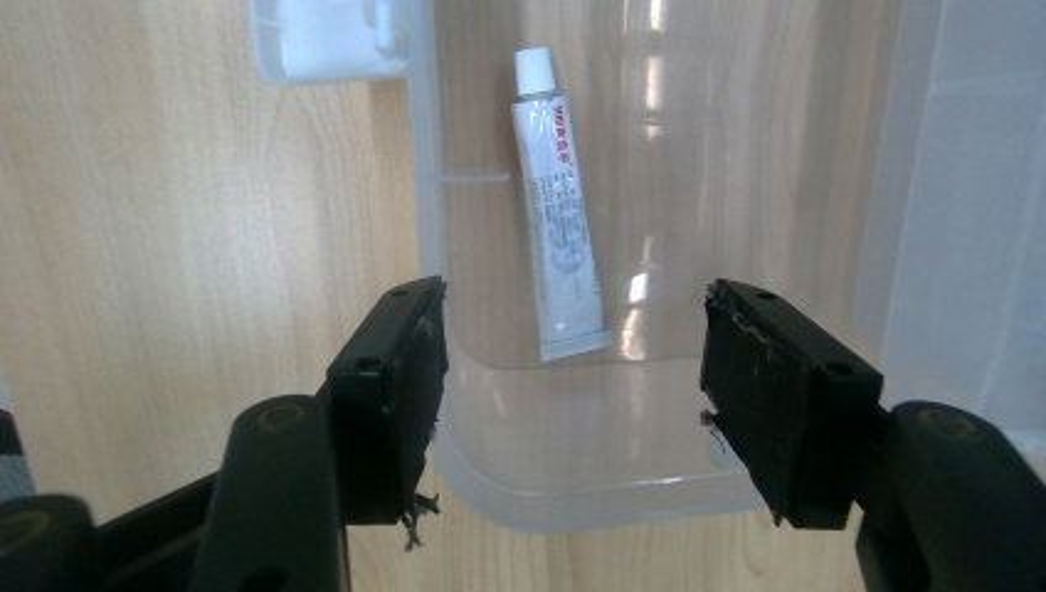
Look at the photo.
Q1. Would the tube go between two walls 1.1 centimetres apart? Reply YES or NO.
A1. NO

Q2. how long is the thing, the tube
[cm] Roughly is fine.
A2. 12 centimetres

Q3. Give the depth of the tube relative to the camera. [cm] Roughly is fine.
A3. 21 centimetres

